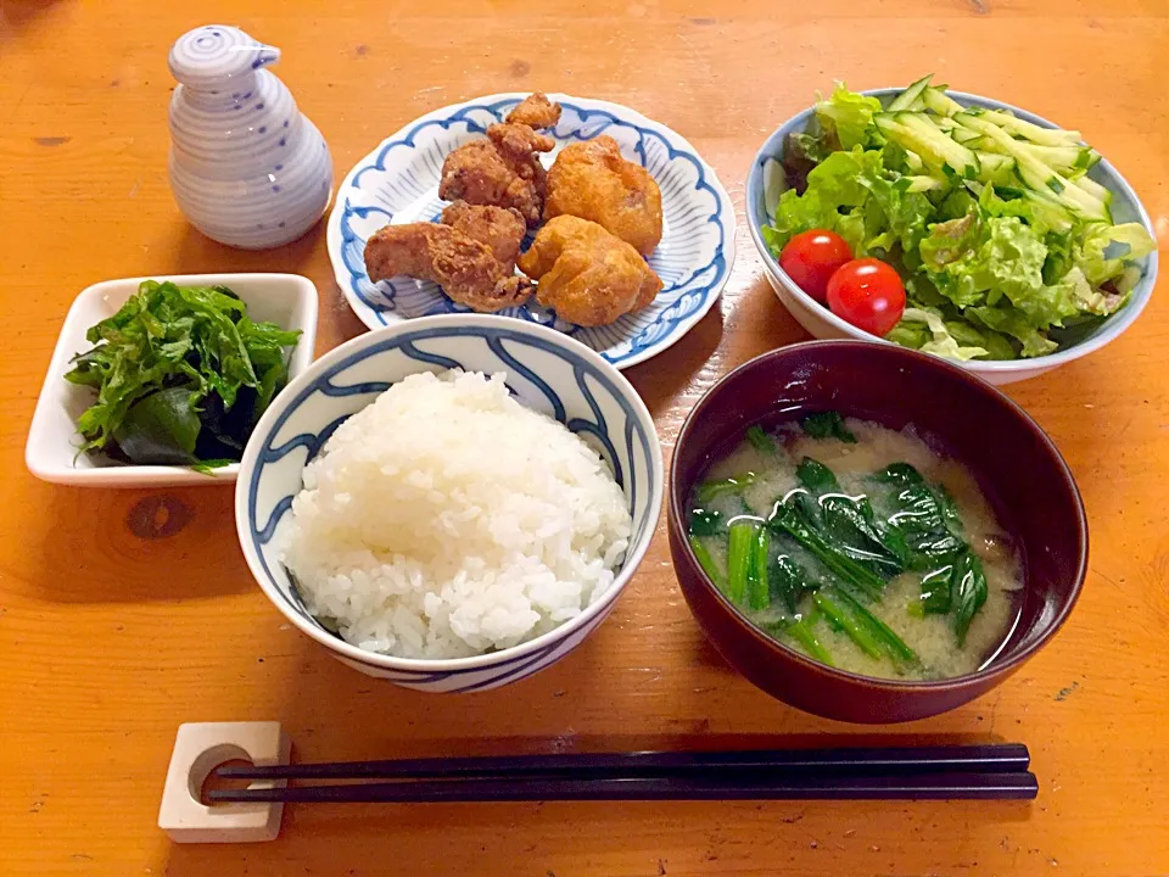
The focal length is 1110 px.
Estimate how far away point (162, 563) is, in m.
0.336
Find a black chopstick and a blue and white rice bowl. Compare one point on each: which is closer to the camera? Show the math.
Black chopstick: pixel (665, 791), depth ≈ 28.6 cm
Blue and white rice bowl: pixel (436, 351), depth ≈ 33.0 cm
Depths: 28.6 < 33.0
Answer: black chopstick
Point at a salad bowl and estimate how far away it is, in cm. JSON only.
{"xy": [845, 329], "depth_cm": 35.3}
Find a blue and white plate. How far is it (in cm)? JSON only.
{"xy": [581, 119], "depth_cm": 44.6}
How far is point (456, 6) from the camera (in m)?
0.515
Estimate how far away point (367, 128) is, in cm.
46.1
